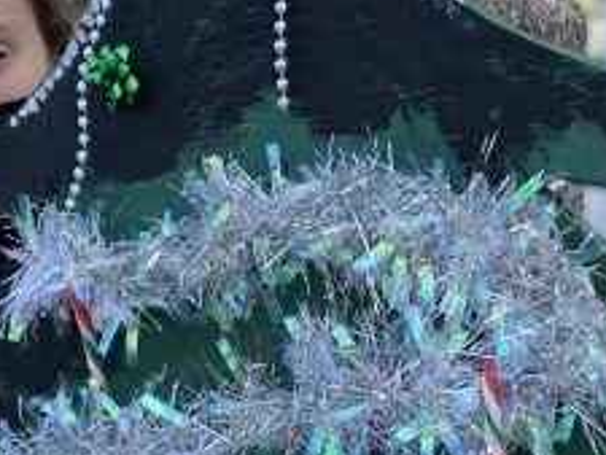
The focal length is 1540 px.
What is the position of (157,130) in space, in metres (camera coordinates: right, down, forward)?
(-0.11, -0.08, 1.21)

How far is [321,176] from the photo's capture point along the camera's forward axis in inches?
44.4

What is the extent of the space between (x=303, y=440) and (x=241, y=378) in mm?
71

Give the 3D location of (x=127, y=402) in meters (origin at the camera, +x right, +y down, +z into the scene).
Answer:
(-0.14, 0.14, 1.21)

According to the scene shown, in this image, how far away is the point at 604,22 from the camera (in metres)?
4.68

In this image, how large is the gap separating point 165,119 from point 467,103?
24cm

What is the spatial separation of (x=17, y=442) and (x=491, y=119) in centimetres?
47

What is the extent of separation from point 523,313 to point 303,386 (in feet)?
0.57

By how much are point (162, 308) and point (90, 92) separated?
0.18 meters

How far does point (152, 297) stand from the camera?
1176 mm

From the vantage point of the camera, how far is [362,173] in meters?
1.12

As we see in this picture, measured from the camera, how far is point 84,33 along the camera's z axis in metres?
1.22

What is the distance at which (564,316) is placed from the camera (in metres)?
1.04

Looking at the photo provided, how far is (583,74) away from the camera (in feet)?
3.51

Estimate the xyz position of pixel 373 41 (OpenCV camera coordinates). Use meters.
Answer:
(0.05, -0.14, 1.14)

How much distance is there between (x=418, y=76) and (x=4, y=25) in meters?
0.63

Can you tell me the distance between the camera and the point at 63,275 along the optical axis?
1.19 metres

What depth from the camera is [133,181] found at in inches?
47.9
